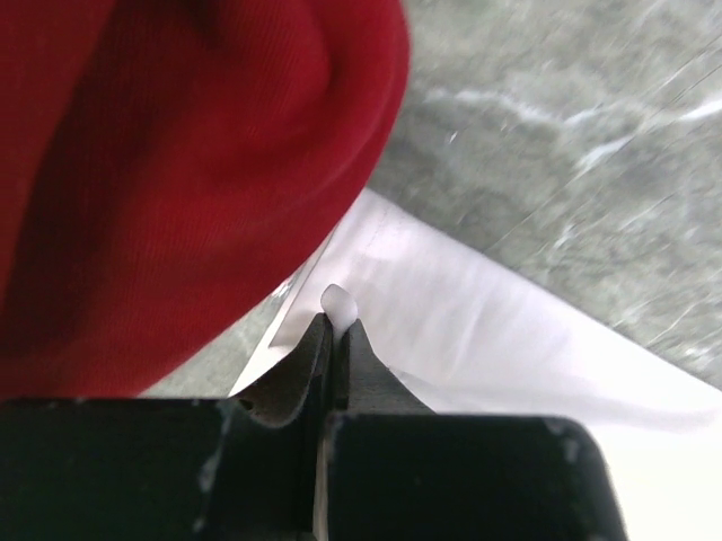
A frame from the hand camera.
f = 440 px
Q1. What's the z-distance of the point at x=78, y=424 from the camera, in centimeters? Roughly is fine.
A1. 3 cm

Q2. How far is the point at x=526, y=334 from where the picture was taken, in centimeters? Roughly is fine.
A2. 19 cm

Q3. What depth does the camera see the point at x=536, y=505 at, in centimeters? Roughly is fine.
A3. 3 cm

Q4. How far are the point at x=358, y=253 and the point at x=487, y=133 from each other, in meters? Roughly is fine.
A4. 0.07 m

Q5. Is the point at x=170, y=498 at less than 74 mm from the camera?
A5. yes

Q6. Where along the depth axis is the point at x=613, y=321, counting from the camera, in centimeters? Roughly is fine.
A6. 19 cm

